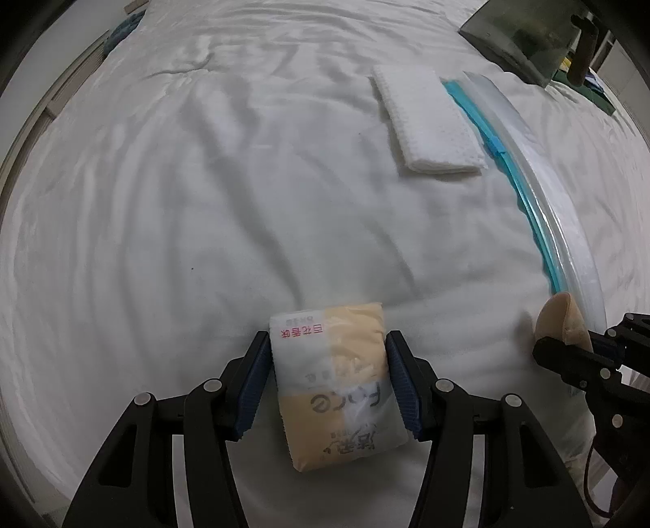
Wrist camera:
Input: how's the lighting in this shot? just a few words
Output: fairly soft and slightly dim
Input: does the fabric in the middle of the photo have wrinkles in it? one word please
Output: yes
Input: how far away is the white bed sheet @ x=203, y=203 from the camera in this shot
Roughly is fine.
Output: I'd say 12cm.
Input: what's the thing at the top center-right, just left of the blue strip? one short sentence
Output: it's a folded white cloth or towel with a textured surface.
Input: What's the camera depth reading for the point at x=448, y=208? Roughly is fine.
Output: About 12cm from the camera.
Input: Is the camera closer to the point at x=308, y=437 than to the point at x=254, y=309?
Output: yep
